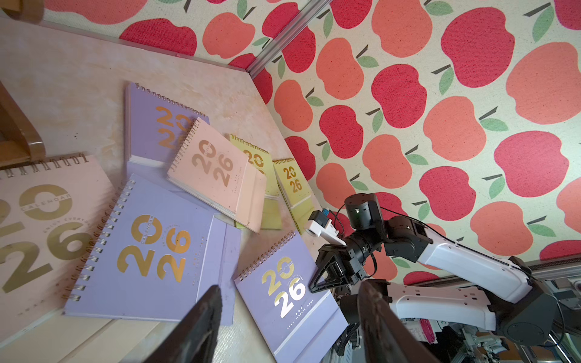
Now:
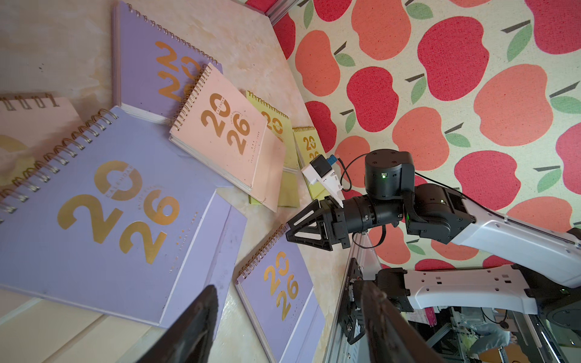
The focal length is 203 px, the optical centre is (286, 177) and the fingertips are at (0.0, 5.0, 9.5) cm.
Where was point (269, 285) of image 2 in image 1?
[268, 286]
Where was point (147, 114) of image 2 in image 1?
[150, 161]
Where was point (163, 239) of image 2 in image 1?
[184, 263]
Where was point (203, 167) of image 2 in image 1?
[195, 198]
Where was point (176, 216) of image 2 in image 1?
[189, 244]
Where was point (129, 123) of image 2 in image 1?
[137, 170]
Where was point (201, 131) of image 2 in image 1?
[192, 171]
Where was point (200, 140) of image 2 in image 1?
[191, 178]
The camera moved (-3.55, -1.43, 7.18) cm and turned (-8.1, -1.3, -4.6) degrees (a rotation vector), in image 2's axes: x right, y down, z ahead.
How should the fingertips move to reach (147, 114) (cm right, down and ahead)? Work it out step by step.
Match in image 1: (150, 161)
Lens distortion: small
Without the rotation = (150, 161) rotated by (8.1, 1.3, 4.6) degrees = (156, 121)
Parallax in x = 156 − 147 = 9 px, too small to triangulate
Depth by eye ≈ 24.3 cm
Right of the camera ≈ -16.7 cm
Down from the camera ≈ -7.0 cm
From the fingertips = (right, down, depth) − fingertips = (-16.7, -7.0, 24.3) − (0.0, 5.0, 9.5) = (-16.7, -12.0, 14.8) cm
Is that point where the fingertips would close? no
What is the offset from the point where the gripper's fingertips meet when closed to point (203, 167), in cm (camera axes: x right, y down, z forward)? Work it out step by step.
Match in image 1: (195, 198)
Lens distortion: small
Without the rotation = (195, 198) rotated by (8.1, 1.3, 4.6) degrees = (200, 162)
Parallax in y = 162 − 167 = -5 px, too small to triangulate
Depth by eye ≈ 29.0 cm
Right of the camera = (x − centre x) × depth / focal length = (203 − 286) × 29.0 / 203 = -11.9 cm
Down from the camera = (y − centre y) × depth / focal length = (167 − 177) × 29.0 / 203 = -1.4 cm
From the fingertips = (right, down, depth) − fingertips = (-11.9, -1.4, 29.0) − (0.0, 5.0, 9.5) = (-11.9, -6.4, 19.5) cm
Is that point where the fingertips would close? no
